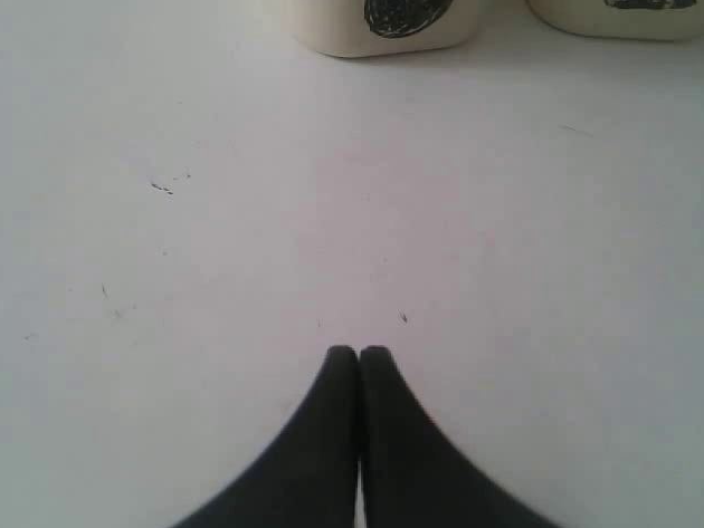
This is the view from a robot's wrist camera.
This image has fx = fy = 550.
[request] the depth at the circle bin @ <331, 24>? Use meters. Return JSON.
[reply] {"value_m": 0.367}
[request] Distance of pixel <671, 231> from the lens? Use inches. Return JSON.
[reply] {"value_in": 12.5}
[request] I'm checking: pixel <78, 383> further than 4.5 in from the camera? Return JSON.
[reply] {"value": true}
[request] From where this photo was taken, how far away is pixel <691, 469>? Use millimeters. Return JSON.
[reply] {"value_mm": 224}
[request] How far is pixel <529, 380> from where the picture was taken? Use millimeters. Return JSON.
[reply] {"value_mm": 241}
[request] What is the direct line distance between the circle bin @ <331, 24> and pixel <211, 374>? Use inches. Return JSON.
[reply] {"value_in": 10.0}
